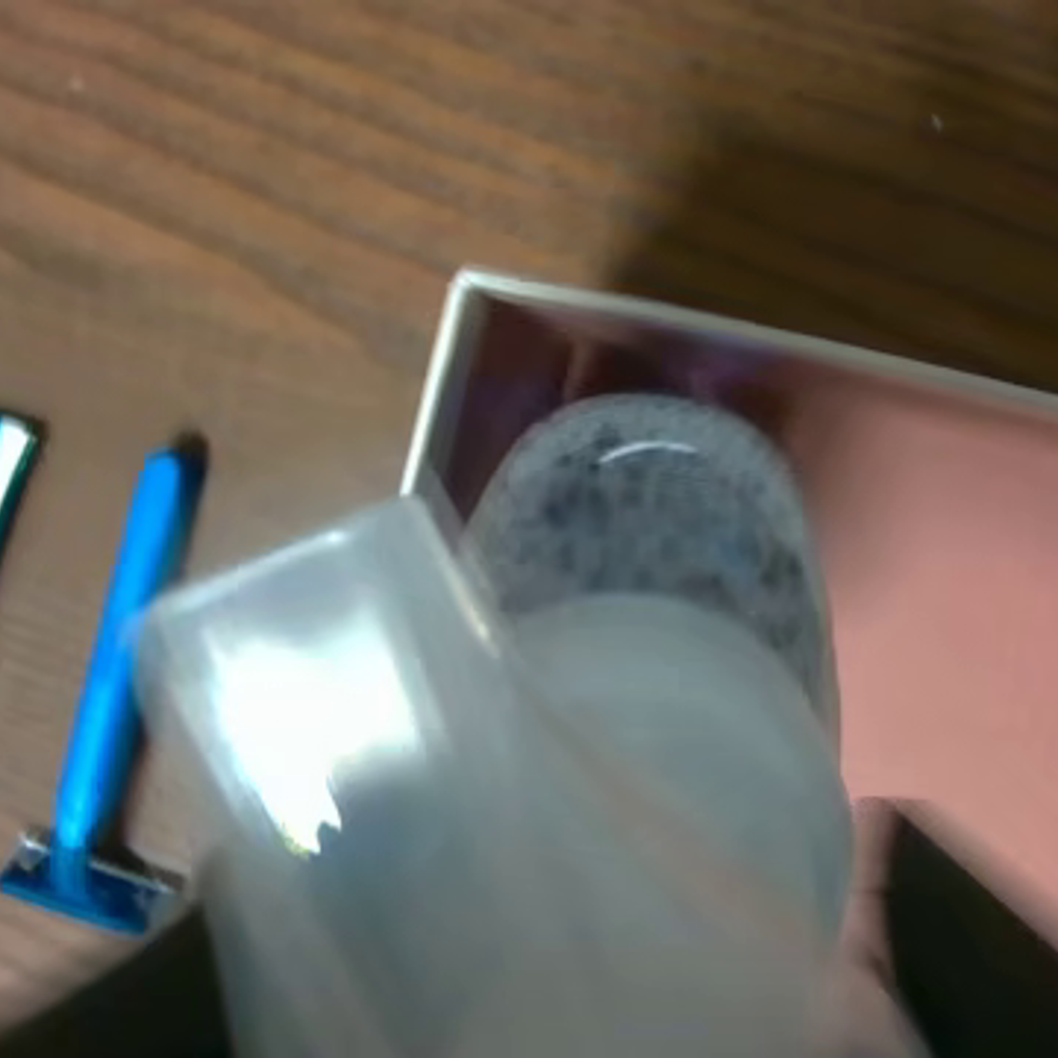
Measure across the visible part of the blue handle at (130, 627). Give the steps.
Actual size ~ 9.5 cm
Edges: (74, 852), (176, 450)
Size in pixels = sqrt((176 - 74)**2 + (852 - 450)**2) = 415 px
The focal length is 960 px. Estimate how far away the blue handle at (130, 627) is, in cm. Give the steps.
Distance = focal length * actual size / size in pixels = 960 * 9.5 / 415 = 22.0 cm
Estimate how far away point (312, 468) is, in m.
0.216
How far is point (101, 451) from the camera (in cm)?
22.1
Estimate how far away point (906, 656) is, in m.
0.204
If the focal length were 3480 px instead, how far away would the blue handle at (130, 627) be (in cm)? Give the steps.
Distance = focal length * actual size / size in pixels = 3480 * 9.5 / 415 = 79.7 cm
